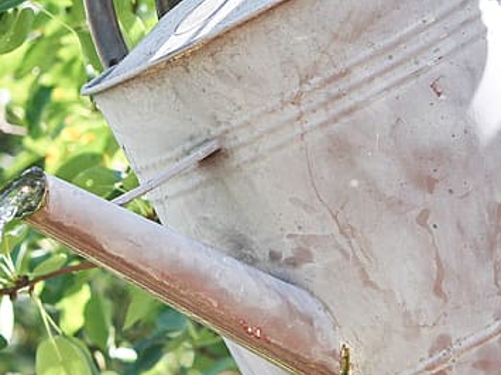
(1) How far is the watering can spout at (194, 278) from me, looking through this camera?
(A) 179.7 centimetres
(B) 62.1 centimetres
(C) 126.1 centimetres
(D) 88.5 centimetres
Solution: (C)
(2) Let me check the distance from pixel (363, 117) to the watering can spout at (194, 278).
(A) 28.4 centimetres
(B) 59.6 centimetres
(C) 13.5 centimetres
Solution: (C)
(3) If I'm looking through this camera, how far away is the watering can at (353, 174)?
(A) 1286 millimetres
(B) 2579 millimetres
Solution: (A)
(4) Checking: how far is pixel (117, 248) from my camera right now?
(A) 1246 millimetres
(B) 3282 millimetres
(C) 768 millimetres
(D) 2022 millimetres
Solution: (A)
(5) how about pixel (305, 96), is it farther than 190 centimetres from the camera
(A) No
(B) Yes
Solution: (A)
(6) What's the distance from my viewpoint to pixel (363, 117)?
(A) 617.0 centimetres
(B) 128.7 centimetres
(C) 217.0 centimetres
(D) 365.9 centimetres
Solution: (B)
